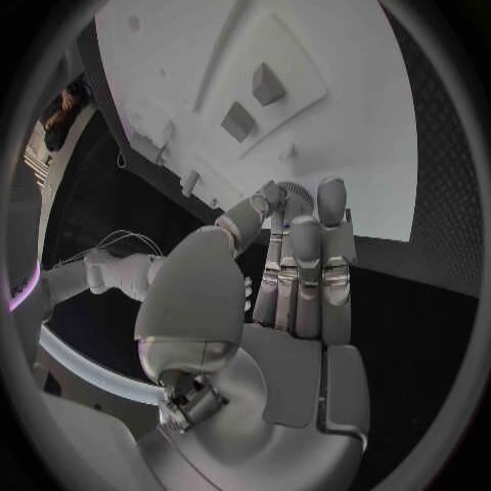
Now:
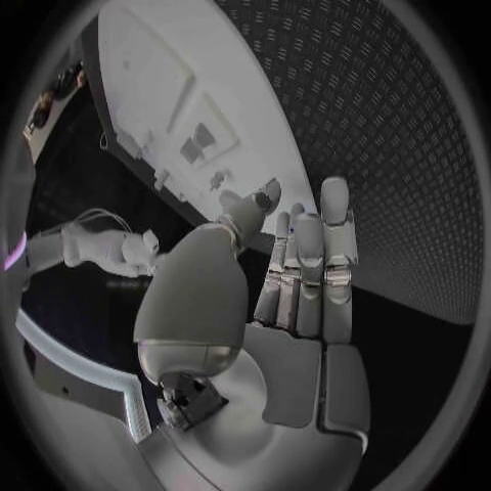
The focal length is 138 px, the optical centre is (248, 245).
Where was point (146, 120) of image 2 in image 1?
[163, 106]
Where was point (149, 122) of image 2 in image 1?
[167, 107]
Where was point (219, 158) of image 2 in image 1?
[277, 131]
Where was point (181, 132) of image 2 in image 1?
[216, 103]
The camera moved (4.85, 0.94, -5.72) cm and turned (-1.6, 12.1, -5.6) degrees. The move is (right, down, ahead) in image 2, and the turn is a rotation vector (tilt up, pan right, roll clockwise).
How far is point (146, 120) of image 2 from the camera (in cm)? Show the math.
In image 1: (163, 106)
Lens distortion: too large to triangulate
Estimated depth ≈ 14.6 cm
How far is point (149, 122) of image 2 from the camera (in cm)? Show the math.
In image 1: (167, 107)
Lens distortion: too large to triangulate
Estimated depth ≈ 14.8 cm
